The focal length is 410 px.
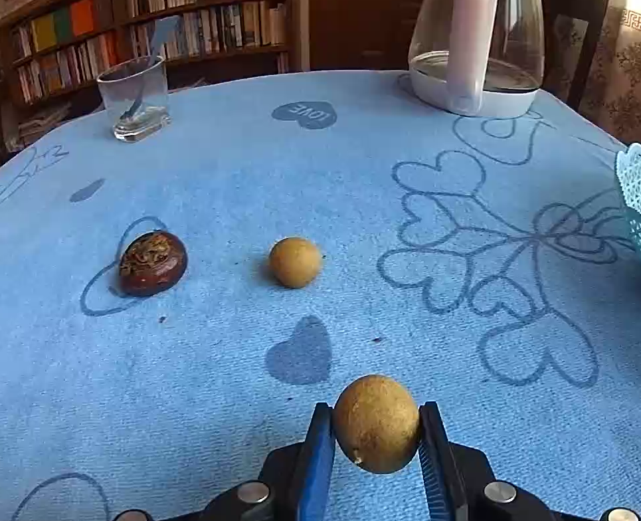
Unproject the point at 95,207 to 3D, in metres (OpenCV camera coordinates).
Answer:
(-0.176, -0.045, 0.283)

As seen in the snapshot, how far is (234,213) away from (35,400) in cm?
16.6

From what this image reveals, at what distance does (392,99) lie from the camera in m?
0.421

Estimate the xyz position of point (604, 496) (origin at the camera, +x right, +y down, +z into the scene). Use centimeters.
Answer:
(11.0, 9.1, 11.1)

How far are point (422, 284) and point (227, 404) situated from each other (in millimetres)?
113

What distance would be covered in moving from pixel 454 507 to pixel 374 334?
0.122m

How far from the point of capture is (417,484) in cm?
12.9

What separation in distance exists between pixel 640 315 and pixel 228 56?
1870mm

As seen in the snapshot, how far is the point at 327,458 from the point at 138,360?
4.83 inches

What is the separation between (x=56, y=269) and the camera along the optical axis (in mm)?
234

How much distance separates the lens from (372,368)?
0.563 ft

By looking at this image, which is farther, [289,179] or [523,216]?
[289,179]

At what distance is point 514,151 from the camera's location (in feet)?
1.035

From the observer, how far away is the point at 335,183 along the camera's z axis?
0.928 ft

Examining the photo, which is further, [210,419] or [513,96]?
[513,96]

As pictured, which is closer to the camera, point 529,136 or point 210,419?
point 210,419

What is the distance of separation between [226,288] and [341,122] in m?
0.220

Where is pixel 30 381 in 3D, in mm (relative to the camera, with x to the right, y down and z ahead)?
(-159, 57, 172)

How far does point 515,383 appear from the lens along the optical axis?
0.517 ft

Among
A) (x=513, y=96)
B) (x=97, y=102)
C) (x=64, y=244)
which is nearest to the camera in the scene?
(x=64, y=244)

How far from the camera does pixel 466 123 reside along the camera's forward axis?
14.32 inches

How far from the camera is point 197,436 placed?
15.0 centimetres

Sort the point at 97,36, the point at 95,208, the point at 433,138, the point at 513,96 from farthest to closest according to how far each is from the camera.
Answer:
the point at 97,36, the point at 513,96, the point at 433,138, the point at 95,208
